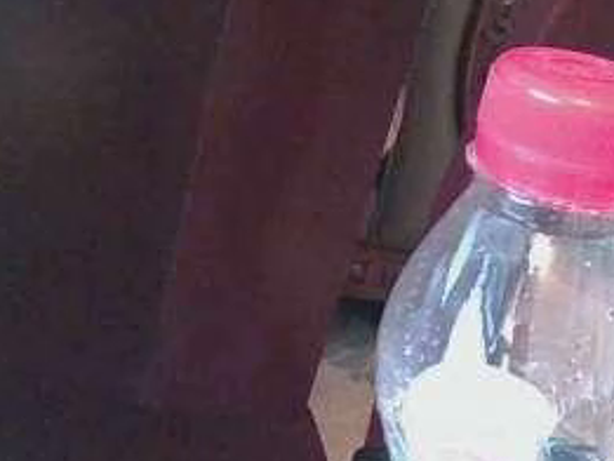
Q: distance between the table leg near (288,156) and the point at (344,76) (millimeters)? Number only.
94
distance from camera to the point at (212,337) (millimeters)? Number only.
980
Quick check: how far is the point at (354,43) from the point at (365,78) (millimeters)? Number only.
42
What depth would a depth sensor at the camera report for the table leg near (288,156) (millimeters)? Number only.
882
If I'm looking through this camera, how far away is the point at (85,396) (millimeters)? Number only.
938
Find the depth of the point at (363,88). Give it in millimeters. Number only.
866
How much distance separates the camera from the point at (354,43) (millimeters)? Number only.
832
Give me the depth of the point at (264,142). Give it in millimeters. Number only.
864
